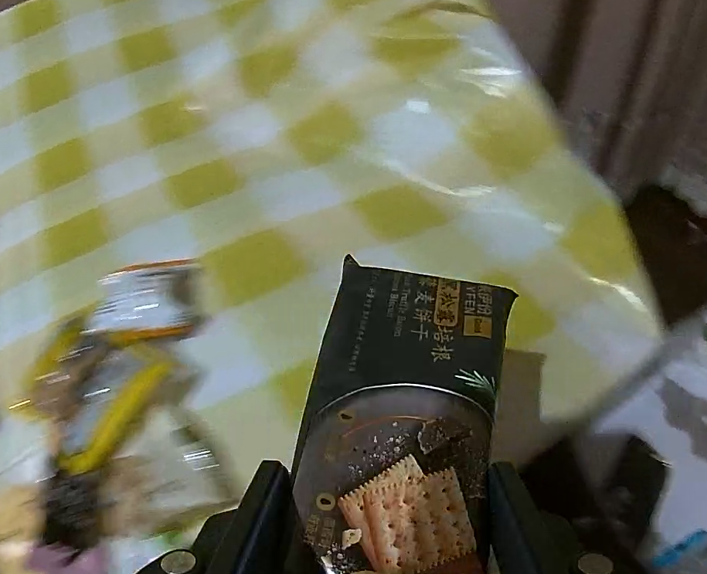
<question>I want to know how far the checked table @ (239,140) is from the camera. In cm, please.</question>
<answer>~39.7 centimetres</answer>
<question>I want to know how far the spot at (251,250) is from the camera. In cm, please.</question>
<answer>~30.7 centimetres</answer>
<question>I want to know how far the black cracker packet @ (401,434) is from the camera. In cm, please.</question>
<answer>~11.0 centimetres</answer>
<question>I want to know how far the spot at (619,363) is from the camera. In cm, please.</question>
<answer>~25.4 centimetres</answer>
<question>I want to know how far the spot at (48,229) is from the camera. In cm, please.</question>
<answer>~32.5 centimetres</answer>
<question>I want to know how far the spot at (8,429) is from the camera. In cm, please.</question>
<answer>~21.1 centimetres</answer>
